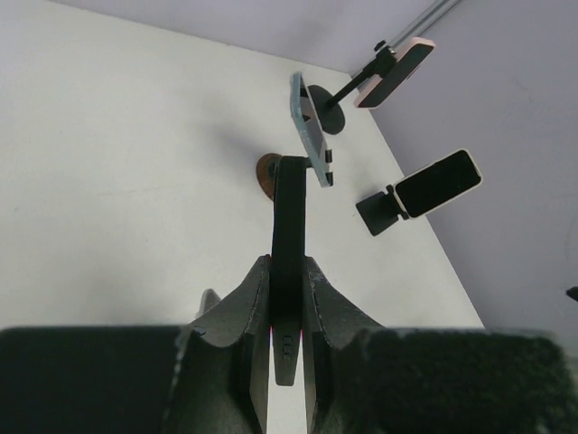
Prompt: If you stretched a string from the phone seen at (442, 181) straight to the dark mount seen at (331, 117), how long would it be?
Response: 0.248 m.

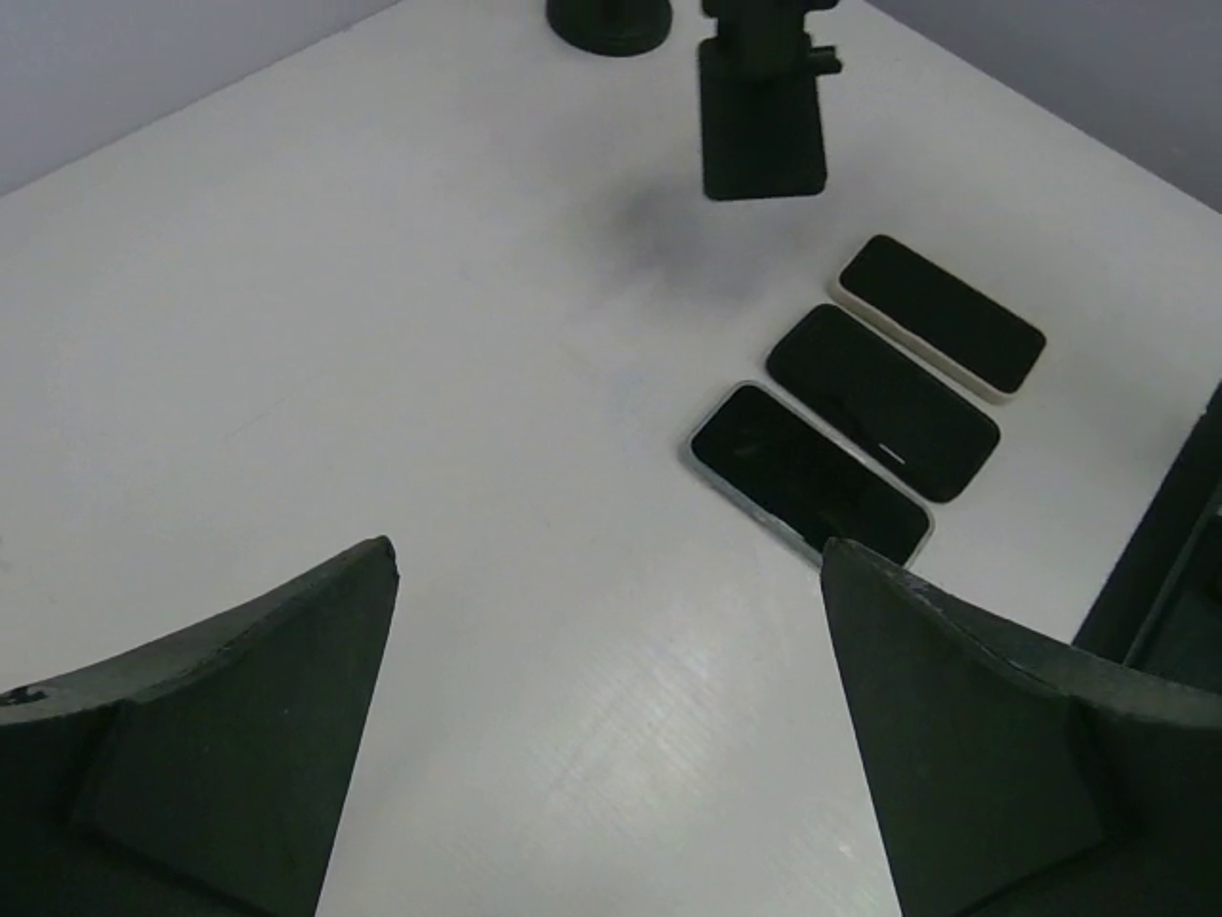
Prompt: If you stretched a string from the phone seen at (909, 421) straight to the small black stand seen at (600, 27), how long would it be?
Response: 0.423 m.

